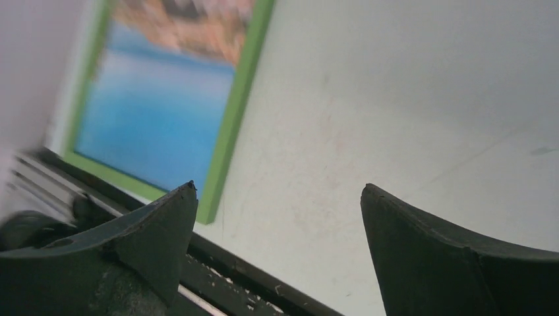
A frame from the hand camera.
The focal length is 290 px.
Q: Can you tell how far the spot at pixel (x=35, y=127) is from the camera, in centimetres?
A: 60.0 centimetres
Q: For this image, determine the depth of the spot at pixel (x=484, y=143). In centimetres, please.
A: 30.3 centimetres
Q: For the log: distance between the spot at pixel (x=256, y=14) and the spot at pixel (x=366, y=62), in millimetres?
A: 180 millimetres
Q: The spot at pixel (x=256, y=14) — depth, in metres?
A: 0.413 metres
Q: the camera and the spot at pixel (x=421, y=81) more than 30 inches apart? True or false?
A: False
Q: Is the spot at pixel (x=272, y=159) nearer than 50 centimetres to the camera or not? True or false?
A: True
